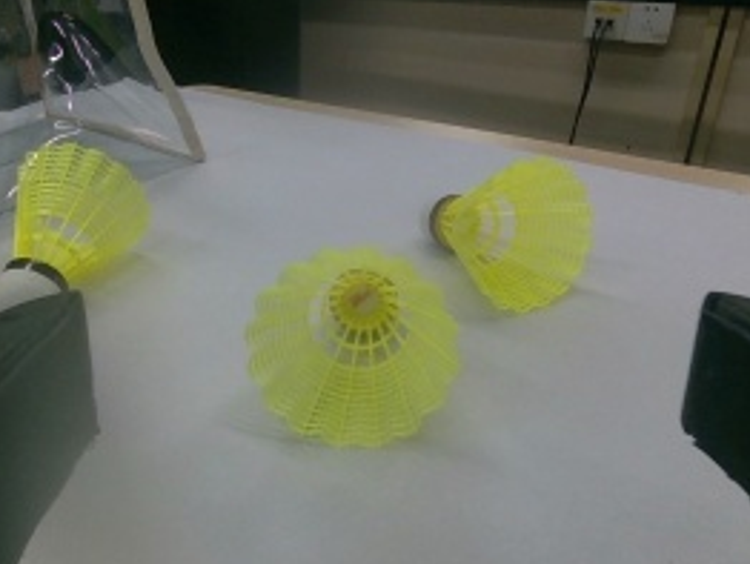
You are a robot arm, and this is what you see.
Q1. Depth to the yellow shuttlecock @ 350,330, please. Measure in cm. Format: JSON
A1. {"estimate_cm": 23.6}

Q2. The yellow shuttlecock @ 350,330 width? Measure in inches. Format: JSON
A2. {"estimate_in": 2.5}

